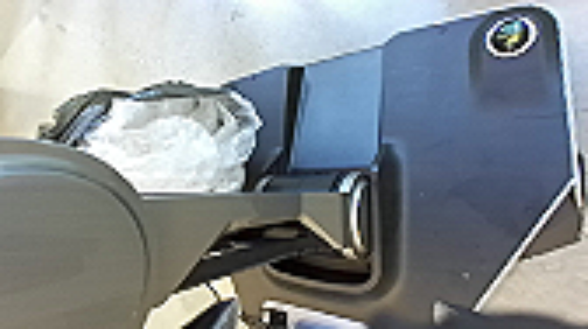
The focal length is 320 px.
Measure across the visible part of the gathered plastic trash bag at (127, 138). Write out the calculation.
Actual span: about 27.5 cm
Opposite edges: (43, 138), (253, 138)
Span in pixels = 253 - 43 = 210 px
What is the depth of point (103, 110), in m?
0.418
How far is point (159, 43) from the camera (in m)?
1.298
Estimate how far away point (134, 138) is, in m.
0.364
